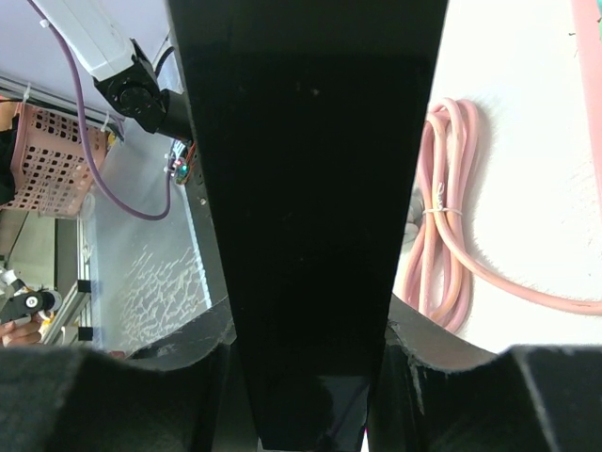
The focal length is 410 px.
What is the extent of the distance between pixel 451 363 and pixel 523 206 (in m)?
0.23

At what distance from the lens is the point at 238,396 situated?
88mm

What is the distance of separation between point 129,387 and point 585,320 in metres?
0.25

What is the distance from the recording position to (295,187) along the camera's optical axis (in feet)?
0.20

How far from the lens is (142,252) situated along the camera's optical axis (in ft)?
2.24

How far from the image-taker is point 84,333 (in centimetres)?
78.3

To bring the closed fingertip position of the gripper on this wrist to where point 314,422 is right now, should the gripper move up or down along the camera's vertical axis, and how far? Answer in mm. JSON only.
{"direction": "down", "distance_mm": 32}

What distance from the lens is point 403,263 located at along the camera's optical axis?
30.8cm

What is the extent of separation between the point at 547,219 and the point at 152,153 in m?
0.66

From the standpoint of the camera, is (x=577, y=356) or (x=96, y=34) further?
(x=96, y=34)

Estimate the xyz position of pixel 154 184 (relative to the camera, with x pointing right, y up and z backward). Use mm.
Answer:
(-249, 72, -703)

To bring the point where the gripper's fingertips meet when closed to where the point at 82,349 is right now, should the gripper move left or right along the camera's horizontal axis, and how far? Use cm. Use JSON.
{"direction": "left", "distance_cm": 2.4}

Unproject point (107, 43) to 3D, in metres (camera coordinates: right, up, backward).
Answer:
(-0.216, 0.204, -0.462)

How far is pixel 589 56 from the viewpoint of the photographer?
218 millimetres

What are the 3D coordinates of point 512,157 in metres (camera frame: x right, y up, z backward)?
(0.141, 0.046, -0.266)

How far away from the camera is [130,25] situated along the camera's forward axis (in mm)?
768

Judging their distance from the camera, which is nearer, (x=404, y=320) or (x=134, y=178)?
(x=404, y=320)

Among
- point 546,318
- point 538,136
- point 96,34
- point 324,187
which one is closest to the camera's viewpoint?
point 324,187

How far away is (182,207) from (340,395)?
550mm

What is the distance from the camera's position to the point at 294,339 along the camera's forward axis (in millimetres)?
82

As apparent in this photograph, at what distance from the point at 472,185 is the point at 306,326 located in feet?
0.79

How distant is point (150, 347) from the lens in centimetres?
7.6

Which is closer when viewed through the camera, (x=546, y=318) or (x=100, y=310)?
(x=546, y=318)

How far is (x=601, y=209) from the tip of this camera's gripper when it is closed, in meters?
0.16

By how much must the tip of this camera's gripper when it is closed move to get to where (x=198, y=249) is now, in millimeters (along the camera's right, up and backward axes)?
(-139, -13, -395)

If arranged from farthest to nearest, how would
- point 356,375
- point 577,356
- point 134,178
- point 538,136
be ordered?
point 134,178
point 538,136
point 356,375
point 577,356

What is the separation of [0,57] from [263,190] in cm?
92.5
